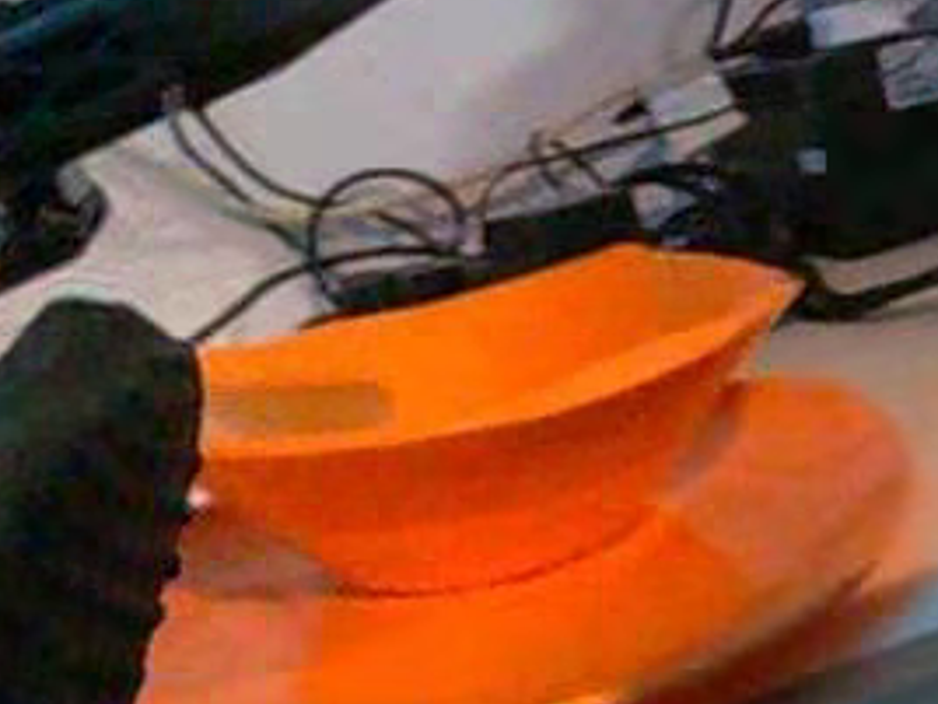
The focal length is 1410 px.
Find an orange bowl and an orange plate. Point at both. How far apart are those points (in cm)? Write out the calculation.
Orange bowl: pixel (488, 436), depth ~ 29.2 cm
Orange plate: pixel (278, 674), depth ~ 32.8 cm
Offset across the image ~ 8.0 cm
Depth offset = 32.8 - 29.2 = 3.6 cm
Distance = sqrt(offset across the image**2 + depth offset**2) = sqrt(8.0**2 + 3.6**2) = 8.8 cm
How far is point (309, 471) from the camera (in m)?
0.30
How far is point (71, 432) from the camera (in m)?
0.08
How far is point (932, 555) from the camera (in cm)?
32.4
